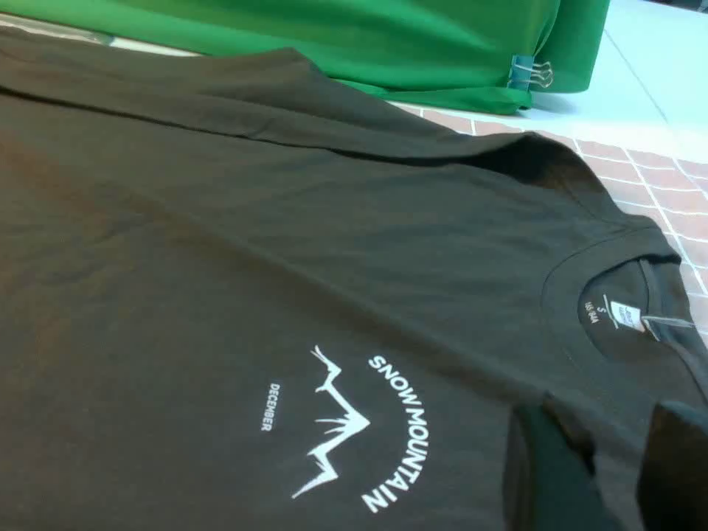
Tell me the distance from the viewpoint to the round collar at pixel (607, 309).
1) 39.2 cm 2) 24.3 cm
1) 39.2 cm
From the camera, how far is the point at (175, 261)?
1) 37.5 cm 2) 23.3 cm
1) 37.5 cm
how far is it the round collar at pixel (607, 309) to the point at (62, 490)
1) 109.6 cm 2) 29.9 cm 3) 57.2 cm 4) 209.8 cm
2) 29.9 cm
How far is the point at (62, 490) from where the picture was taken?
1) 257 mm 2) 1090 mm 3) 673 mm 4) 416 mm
1) 257 mm
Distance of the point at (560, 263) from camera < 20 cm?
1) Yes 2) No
2) No
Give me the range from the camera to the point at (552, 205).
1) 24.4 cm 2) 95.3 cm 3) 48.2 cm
3) 48.2 cm
